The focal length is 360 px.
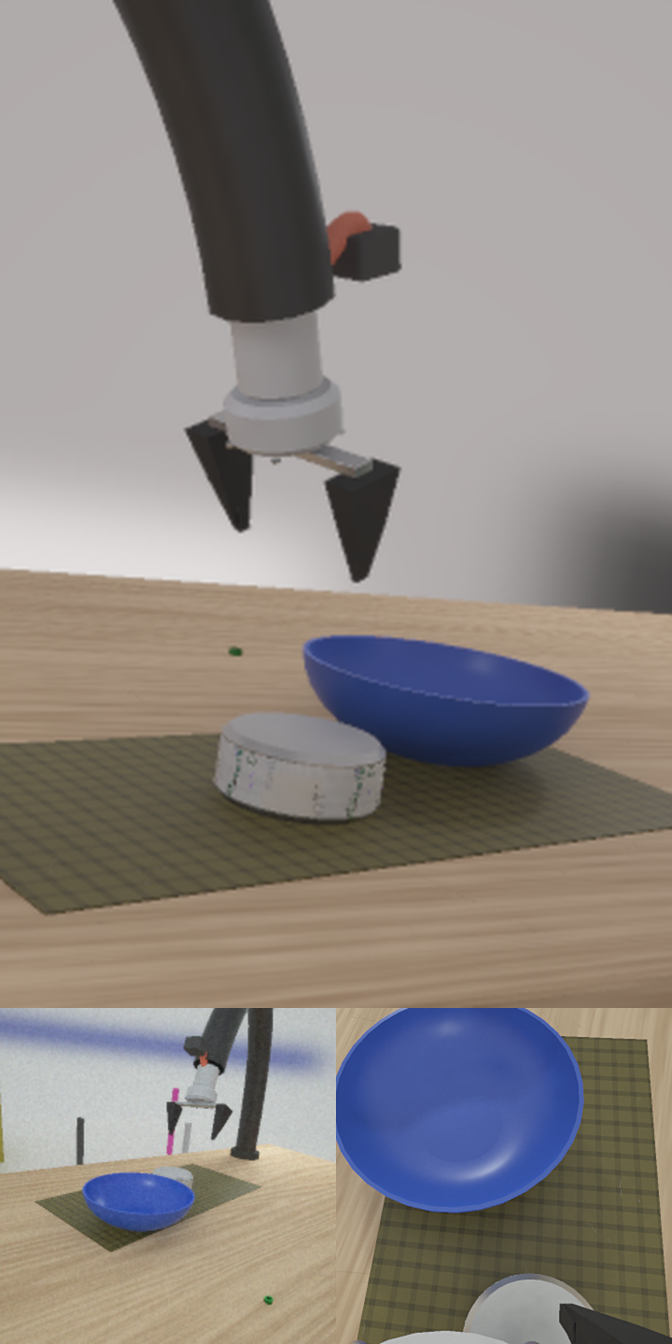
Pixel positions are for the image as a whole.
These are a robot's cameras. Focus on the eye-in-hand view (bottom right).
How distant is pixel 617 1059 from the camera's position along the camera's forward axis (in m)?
0.33

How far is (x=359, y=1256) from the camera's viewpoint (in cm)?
26.1

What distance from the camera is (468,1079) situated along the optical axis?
0.31 metres

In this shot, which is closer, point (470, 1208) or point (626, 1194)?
point (470, 1208)

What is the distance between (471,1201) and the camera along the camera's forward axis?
0.25 metres

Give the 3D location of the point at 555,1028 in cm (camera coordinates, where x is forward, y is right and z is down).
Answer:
(34.3, 4.7, -13.6)

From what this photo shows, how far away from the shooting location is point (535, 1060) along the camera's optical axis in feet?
0.97

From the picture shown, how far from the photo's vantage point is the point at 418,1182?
0.882 ft

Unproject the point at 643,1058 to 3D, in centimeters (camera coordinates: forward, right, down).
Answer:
(33.3, 11.9, -10.2)

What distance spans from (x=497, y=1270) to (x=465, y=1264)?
2.4 centimetres

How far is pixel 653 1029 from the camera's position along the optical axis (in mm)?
346

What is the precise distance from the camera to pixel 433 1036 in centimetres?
30.4

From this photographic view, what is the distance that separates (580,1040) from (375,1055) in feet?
0.60

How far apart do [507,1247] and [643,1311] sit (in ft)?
0.33

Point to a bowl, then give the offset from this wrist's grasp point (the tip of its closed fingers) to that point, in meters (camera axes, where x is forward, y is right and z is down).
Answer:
(456, 1105), offset (0.166, -0.018, -0.112)

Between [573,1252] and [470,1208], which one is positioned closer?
[470,1208]

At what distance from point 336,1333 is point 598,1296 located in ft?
0.60
